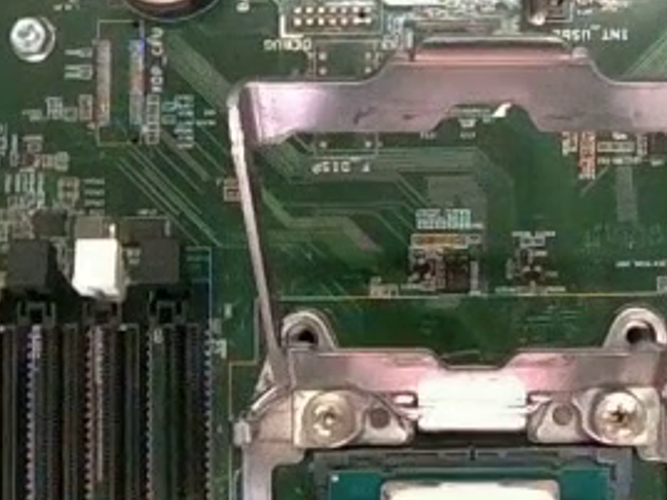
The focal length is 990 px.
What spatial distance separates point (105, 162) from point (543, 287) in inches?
3.03

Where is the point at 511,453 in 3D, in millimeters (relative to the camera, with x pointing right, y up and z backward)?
(29, -33, -159)

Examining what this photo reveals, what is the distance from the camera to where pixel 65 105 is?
0.17m

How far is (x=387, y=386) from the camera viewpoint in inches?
6.28

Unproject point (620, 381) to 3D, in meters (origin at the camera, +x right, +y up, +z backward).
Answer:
(0.047, -0.021, -0.157)

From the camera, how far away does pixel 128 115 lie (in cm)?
17.1

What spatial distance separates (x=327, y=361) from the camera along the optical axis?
0.16 metres

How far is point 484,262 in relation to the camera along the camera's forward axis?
0.539ft

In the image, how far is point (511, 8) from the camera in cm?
16.6

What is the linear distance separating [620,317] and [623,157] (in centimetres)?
2.7

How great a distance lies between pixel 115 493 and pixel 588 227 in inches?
3.54

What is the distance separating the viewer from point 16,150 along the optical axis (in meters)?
0.17

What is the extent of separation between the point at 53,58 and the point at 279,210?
47 millimetres

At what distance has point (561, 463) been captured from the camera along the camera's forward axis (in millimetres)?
157

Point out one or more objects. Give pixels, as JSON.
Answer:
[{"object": "cpu cover", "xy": [494, 85]}]
